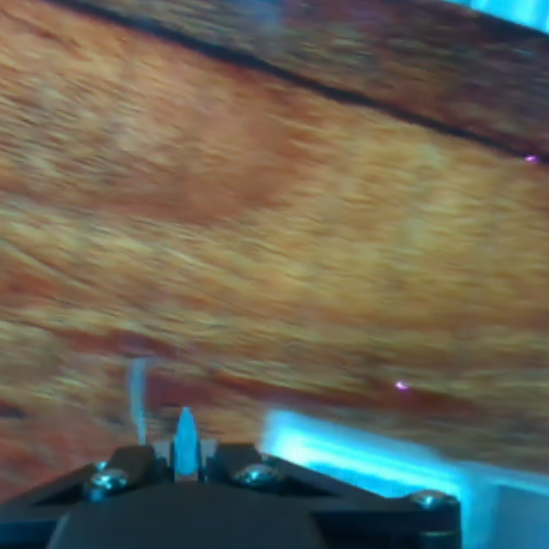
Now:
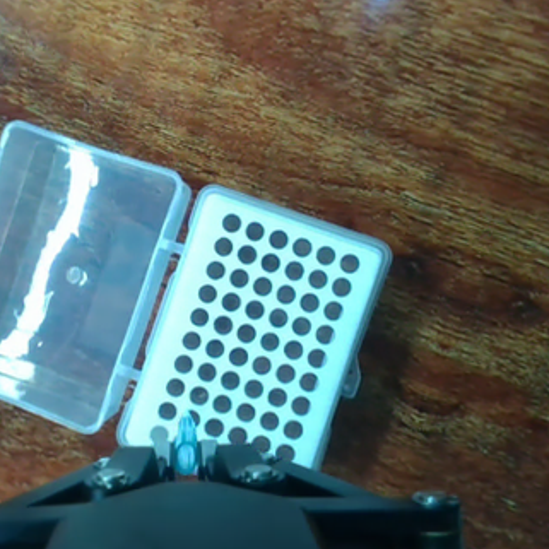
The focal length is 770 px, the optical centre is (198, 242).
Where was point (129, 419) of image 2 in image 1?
out of view
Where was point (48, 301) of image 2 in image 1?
out of view
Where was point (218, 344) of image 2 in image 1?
out of view
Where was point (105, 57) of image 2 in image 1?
out of view
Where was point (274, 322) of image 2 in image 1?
out of view
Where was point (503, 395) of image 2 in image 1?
out of view
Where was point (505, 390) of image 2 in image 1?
out of view
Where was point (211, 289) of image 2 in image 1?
out of view
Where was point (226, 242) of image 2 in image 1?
out of view
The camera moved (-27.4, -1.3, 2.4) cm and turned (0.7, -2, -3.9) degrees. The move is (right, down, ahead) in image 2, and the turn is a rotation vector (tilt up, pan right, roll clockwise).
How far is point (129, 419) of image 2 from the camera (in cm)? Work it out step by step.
Same point in image 1: out of view, so can't triangulate
Depth: about 32.9 cm
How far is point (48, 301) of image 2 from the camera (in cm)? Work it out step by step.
Same point in image 1: out of view, so can't triangulate
Depth: about 38.2 cm
